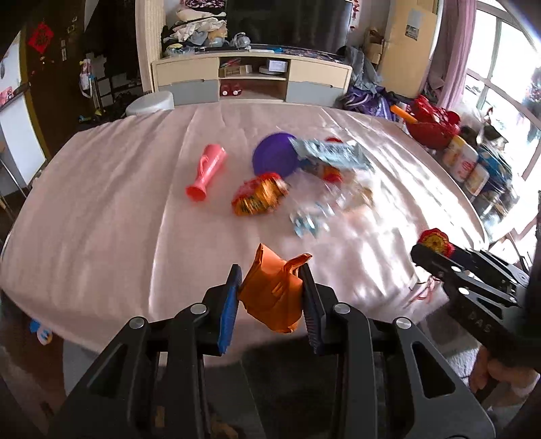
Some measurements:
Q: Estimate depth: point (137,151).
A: 12.8 inches
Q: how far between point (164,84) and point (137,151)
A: 49.7 inches
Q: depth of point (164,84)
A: 44.4 inches
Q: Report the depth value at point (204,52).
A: 43.5 inches
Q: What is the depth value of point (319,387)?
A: 5.3 inches
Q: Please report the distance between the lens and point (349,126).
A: 18.4 inches
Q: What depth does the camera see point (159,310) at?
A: 6.4 inches
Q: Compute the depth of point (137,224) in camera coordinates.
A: 8.8 inches
